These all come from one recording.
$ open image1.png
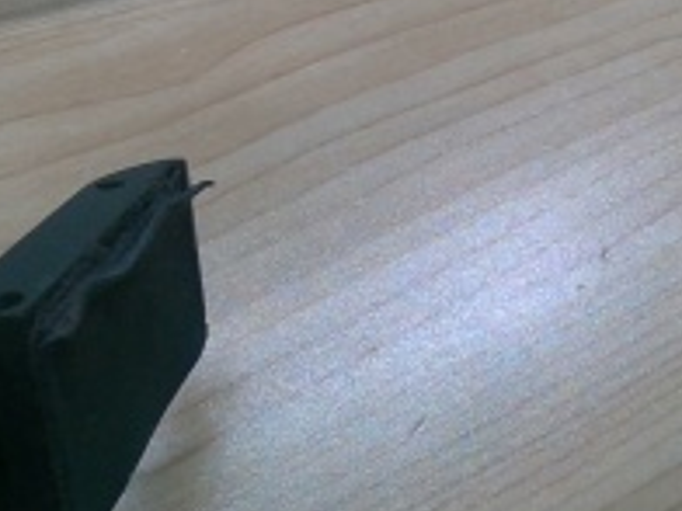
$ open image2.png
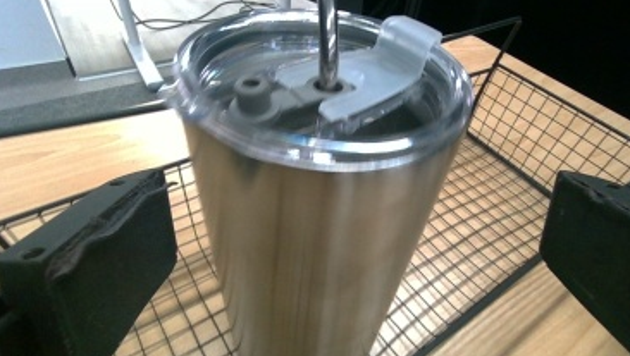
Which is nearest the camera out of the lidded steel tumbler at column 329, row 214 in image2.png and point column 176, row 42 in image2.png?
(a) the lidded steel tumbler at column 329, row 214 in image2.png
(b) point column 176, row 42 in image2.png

a

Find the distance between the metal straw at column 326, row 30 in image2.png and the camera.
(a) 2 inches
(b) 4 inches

b

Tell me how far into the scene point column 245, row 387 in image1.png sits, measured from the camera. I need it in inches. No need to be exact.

5 inches.

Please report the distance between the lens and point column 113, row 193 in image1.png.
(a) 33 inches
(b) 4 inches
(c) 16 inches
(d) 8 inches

b

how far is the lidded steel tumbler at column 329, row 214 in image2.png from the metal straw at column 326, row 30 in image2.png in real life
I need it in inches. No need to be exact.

2 inches.

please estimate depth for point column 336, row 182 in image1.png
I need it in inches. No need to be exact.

6 inches.

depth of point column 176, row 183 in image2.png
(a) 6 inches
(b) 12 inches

b

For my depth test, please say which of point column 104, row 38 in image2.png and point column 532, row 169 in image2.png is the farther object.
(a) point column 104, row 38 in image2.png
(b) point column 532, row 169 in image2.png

a

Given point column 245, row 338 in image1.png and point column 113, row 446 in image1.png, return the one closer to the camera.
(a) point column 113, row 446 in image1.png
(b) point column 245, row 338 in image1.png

a

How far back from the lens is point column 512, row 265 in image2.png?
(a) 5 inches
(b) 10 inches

b

